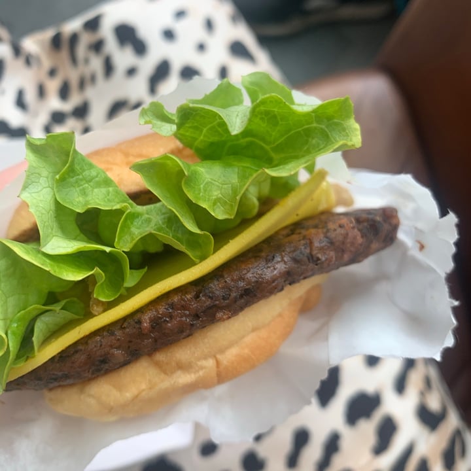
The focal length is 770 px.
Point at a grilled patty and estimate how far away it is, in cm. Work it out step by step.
Position in the image: (222, 293)
Opposite edges: (6, 388), (396, 211)
Apparent span = sqrt((396 - 6)^2 + (388 - 211)^2) = 428 px
Actual span: about 10.9 cm
Depth = focal length * actual span / apparent span = 770 * 10.9 / 428 = 19.6 cm
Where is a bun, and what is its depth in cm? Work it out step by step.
Position in the image: (182, 355)
Opposite edges: (120, 143), (195, 389)
Apparent span = sqrt((195 - 120)^2 + (389 - 143)^2) = 257 px
Actual span: about 7.0 cm
Depth = focal length * actual span / apparent span = 770 * 7.0 / 257 = 21.0 cm
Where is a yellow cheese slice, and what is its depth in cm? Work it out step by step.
Position in the image: (191, 271)
Opposite edges: (8, 376), (330, 188)
Apparent span = sqrt((330 - 8)^2 + (376 - 188)^2) = 373 px
Actual span: about 9.7 cm
Depth = focal length * actual span / apparent span = 770 * 9.7 / 373 = 20.0 cm
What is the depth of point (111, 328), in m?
0.195
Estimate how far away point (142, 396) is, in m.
0.209
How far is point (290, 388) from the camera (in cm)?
24.0
